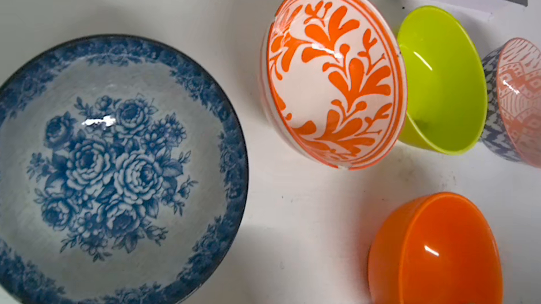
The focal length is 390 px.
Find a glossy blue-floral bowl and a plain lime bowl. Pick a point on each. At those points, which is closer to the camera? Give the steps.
Glossy blue-floral bowl: at (107, 166), depth ≈ 21.2 cm
Plain lime bowl: at (448, 92), depth ≈ 34.7 cm
Depths: 21.2 < 34.7
Answer: glossy blue-floral bowl
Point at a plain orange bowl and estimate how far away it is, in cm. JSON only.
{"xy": [436, 270], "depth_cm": 31.0}
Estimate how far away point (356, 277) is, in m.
0.296
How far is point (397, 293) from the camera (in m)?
0.239
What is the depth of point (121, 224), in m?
0.208
